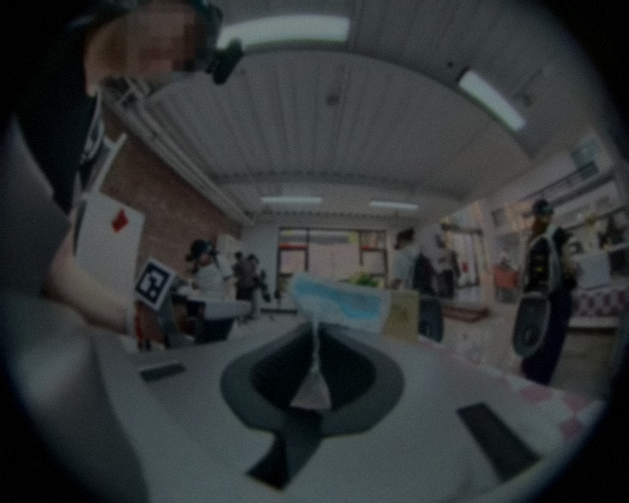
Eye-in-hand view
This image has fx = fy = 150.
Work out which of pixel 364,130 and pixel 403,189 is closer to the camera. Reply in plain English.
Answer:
Of pixel 403,189 and pixel 364,130, the one nearer the lens is pixel 364,130.
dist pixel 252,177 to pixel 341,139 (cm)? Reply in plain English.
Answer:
Pixel 341,139 lies at a distance from pixel 252,177 of about 176 cm.
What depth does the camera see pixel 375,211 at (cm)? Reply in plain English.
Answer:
Seen from the camera, pixel 375,211 lies at a depth of 419 cm.
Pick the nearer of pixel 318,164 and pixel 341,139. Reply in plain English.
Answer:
The nearer to the camera, of pixel 318,164 and pixel 341,139, is pixel 341,139.
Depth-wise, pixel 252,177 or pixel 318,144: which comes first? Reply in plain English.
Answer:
Weighing pixel 252,177 against pixel 318,144 for camera distance, the nearer is pixel 318,144.
